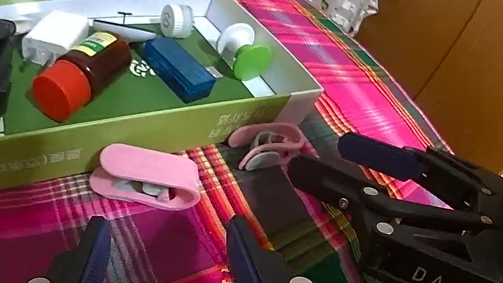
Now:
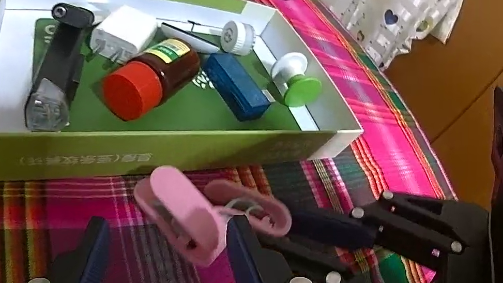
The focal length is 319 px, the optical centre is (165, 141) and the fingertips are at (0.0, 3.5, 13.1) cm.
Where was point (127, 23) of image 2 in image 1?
[56, 26]
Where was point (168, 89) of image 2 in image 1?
[96, 83]
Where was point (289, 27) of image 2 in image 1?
[232, 1]
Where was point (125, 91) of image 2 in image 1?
[52, 92]
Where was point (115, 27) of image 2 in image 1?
[43, 33]
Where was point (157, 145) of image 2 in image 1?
[86, 138]
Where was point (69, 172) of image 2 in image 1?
[5, 182]
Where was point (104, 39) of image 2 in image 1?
[34, 46]
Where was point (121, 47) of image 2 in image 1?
[52, 51]
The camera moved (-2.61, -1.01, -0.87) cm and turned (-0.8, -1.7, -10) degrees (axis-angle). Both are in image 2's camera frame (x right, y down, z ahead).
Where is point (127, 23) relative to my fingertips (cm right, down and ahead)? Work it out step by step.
Match in image 1: (56, 26)
Lens distortion: too large to triangulate
Depth by eye ≈ 19.8 cm
Right of the camera ≈ -2.5 cm
Down from the camera ≈ -7.8 cm
Offset = (right, down, depth) - fingertips = (-2.5, -7.8, 19.8) - (0.0, 3.5, 13.1) = (-2.5, -11.3, 6.7) cm
Between the fingers? no
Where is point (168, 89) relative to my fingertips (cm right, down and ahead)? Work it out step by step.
Match in image 1: (96, 83)
Lens distortion: small
Corrected for the turn = (96, 83) rotated by (0.8, 1.7, 10) degrees = (117, 68)
Shift in x = 117 - 168 = -51 px
Pixels from centre = 117 - 165 = -48 px
Depth = (focal length · move right - pixels from centre · move ahead) / shift = (319 · (-2.61) - (-48) · (-0.87)) / (-51) = (-832.59 - 41.76) / (-51) = -874.35 / (-51) = 17.1 cm
Right of the camera = (x - centre x) · depth / focal length = (168 - 165) · 17.1 / 319 = 0.2 cm
Down from the camera = (y - centre y) · depth / focal length = (89 - 141) · 17.1 / 319 = -2.8 cm
Offset = (right, down, depth) - fingertips = (0.2, -2.8, 17.1) - (0.0, 3.5, 13.1) = (0.2, -6.3, 4.0) cm
Between the fingers? no
